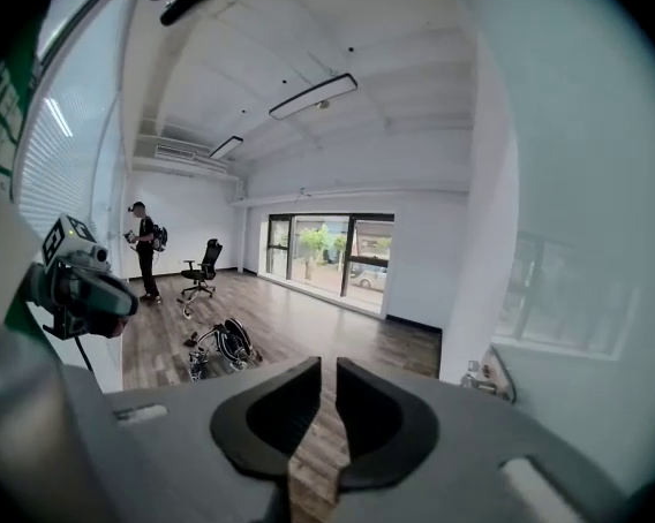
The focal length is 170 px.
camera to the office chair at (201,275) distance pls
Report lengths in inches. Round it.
112in

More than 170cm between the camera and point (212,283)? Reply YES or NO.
YES

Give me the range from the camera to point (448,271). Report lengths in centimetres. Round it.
221cm

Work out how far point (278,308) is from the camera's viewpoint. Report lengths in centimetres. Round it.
288cm

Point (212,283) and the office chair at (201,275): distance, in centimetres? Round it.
98cm

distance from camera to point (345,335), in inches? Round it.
87in

